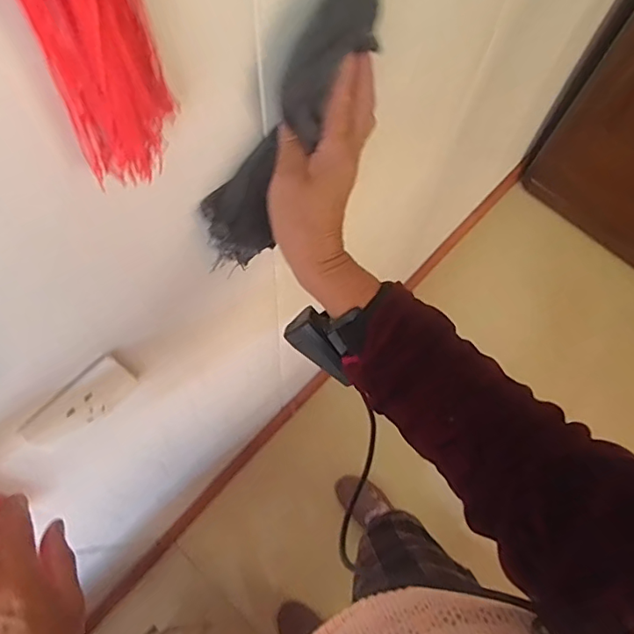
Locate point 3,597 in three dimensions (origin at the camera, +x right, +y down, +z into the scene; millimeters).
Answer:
(-176, 157, 294)

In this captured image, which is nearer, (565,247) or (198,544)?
(565,247)

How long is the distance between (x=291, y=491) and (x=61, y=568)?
1925 mm

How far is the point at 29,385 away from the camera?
0.344 meters

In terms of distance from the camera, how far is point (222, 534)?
2087 mm

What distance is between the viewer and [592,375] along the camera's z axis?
160.9 cm

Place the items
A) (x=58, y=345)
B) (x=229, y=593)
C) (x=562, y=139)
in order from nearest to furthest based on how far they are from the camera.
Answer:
1. (x=58, y=345)
2. (x=562, y=139)
3. (x=229, y=593)

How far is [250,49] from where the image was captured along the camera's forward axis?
1.002 ft

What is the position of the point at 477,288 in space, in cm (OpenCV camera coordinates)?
(53.9, -9.7, 171.8)

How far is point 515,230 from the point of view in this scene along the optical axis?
5.447 ft

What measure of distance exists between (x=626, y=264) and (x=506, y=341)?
0.421 m

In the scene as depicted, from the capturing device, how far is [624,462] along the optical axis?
0.939ft

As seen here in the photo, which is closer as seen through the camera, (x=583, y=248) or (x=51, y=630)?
(x=51, y=630)

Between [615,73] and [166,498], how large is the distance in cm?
129.7

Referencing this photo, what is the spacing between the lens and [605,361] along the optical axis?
160.0 centimetres

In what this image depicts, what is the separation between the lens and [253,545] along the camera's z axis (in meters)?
2.111

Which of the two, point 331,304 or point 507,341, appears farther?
point 507,341

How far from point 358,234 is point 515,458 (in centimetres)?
80.3

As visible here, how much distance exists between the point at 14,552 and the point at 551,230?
1664mm

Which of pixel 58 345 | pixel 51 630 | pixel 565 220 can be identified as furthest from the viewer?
pixel 565 220

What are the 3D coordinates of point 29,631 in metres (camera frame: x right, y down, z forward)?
(-0.162, 0.177, 0.296)

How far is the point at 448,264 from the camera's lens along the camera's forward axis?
1.714 meters

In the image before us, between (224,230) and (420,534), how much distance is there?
0.599 metres
